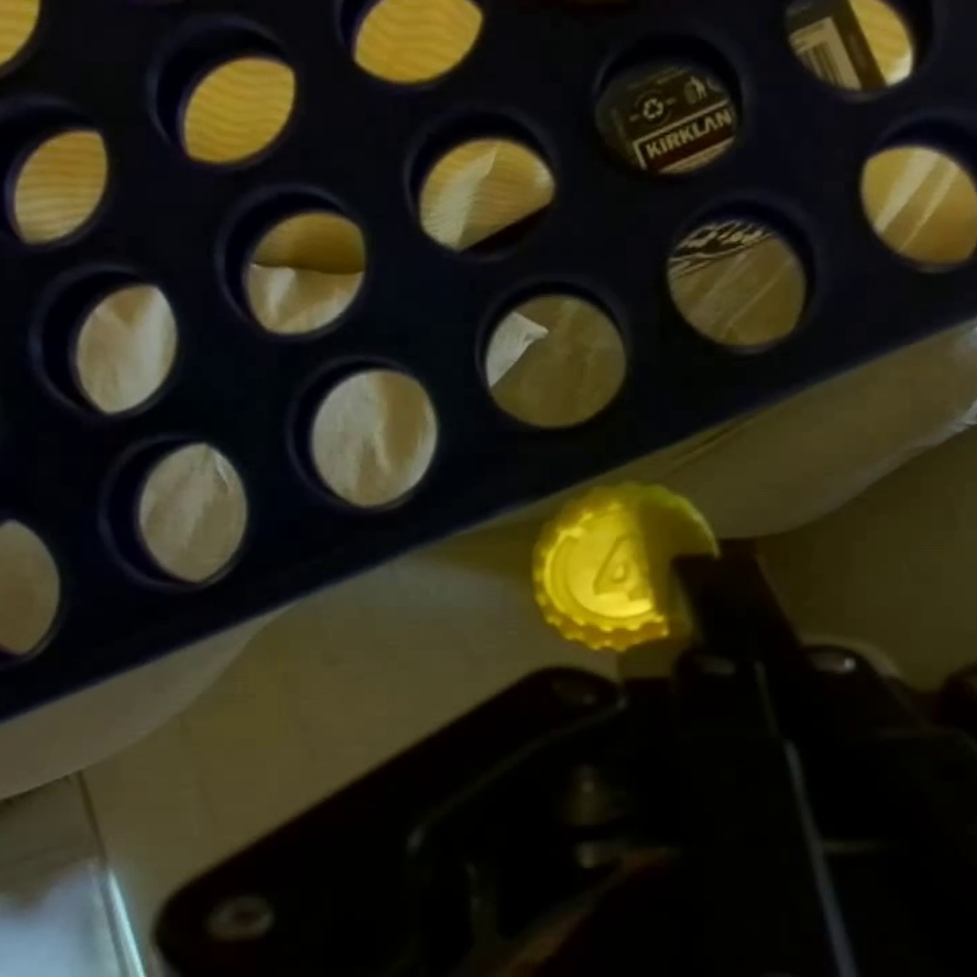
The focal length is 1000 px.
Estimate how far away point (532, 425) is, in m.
0.17
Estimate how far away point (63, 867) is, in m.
1.17
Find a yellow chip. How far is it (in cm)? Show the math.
Position in the image: (609, 568)
Endpoints: (585, 646), (662, 486)
Span in the image = √((662 − 585)² + (646 − 486)²) = 178 px
Real span ≈ 3.1 cm
Distance = focal length × real span ÷ span in the image = 1000 × 3.1 ÷ 178 = 17.4 cm
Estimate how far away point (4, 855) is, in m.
1.13
